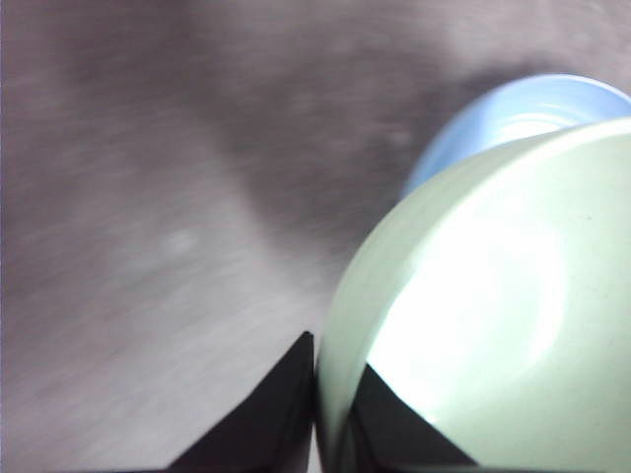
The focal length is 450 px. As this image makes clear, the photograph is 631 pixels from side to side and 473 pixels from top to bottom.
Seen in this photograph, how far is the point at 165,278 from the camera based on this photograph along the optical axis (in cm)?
21.8

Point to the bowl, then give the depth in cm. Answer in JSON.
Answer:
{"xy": [492, 304], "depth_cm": 15.4}

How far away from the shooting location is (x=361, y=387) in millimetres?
90

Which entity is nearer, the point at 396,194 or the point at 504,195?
the point at 504,195

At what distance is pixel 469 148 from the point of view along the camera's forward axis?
0.818 feet

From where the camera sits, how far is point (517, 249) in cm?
14.9

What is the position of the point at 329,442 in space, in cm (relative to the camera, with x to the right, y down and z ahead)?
(0.1, 4.2, 9.2)

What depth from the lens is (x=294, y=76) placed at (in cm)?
22.9

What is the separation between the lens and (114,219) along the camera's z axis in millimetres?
210

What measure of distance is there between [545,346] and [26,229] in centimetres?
21.8

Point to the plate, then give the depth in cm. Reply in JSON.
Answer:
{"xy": [512, 113], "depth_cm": 25.3}

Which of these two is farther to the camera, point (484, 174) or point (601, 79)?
point (601, 79)

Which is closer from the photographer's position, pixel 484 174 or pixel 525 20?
pixel 484 174

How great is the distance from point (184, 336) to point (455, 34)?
218 millimetres

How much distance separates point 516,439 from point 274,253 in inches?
5.30

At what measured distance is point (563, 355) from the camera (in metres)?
0.15

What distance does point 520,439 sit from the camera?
0.487 feet

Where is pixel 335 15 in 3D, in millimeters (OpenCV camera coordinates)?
(7, -115, 233)

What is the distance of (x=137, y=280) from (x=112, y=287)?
0.01 meters
